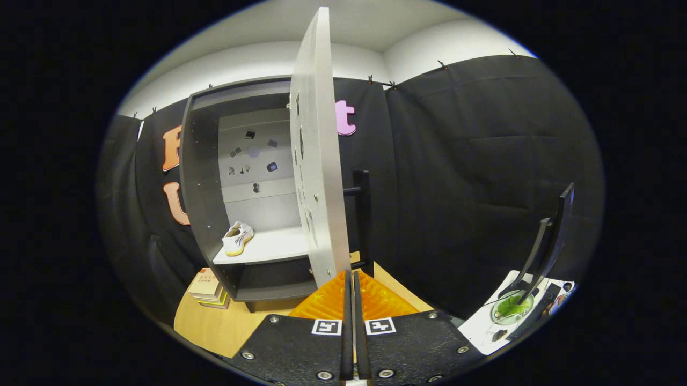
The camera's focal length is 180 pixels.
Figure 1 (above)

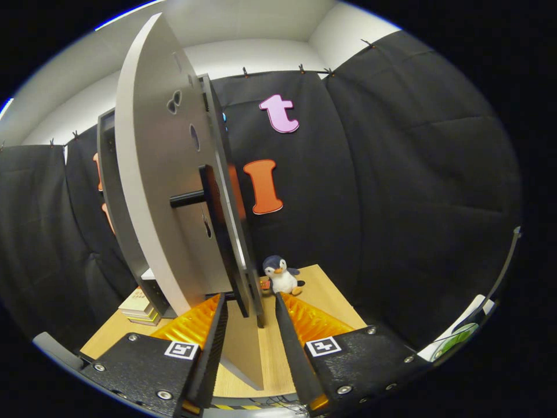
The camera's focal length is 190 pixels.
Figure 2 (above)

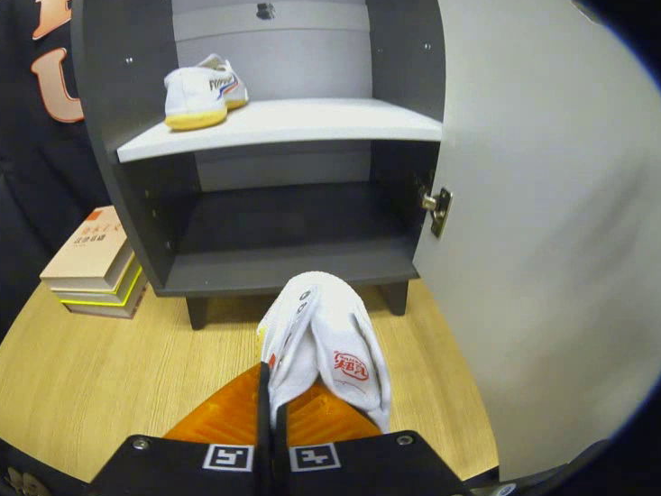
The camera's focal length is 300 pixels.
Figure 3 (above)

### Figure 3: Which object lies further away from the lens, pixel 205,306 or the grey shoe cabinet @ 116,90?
pixel 205,306

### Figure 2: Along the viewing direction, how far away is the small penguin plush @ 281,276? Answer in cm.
69.5 cm

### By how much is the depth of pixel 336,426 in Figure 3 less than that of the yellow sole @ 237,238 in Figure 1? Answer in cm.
37.5 cm

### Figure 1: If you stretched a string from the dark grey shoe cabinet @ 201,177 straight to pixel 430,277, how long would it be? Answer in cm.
139.4 cm

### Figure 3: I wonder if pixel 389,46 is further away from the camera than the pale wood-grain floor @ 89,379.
yes

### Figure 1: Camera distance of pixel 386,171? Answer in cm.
109.8 cm

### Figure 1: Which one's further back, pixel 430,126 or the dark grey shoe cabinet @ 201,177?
pixel 430,126

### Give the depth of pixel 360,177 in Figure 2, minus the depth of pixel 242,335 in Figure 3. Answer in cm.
59.4 cm

